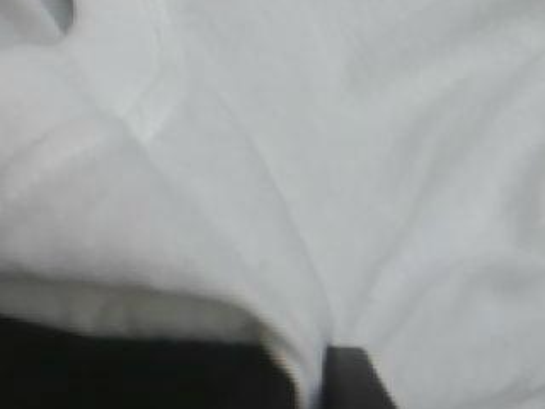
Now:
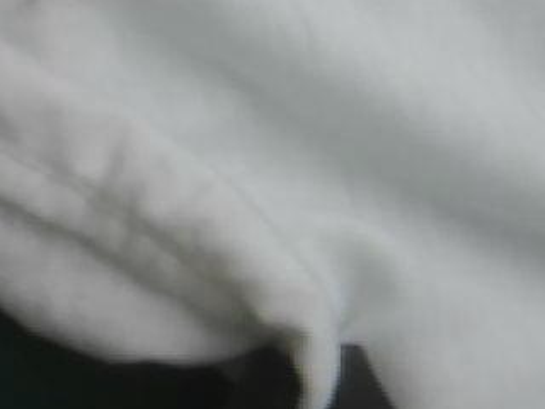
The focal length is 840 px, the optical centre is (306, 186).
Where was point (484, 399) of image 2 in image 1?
out of view
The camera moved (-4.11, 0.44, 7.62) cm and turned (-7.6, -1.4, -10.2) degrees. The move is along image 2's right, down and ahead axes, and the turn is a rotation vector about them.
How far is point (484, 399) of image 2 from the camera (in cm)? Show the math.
Same point in image 1: out of view, so can't triangulate
Depth ~ 12.6 cm
